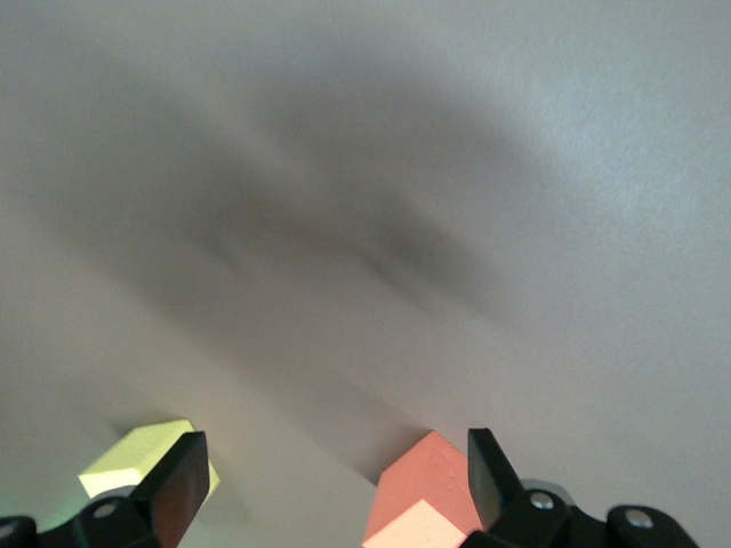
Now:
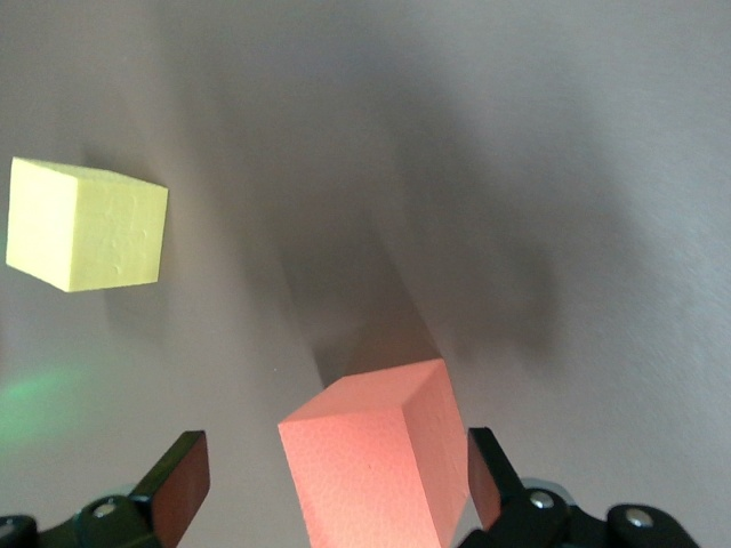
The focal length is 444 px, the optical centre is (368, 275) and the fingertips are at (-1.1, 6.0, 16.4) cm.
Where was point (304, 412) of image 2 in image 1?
[373, 524]
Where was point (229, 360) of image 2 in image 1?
[302, 503]
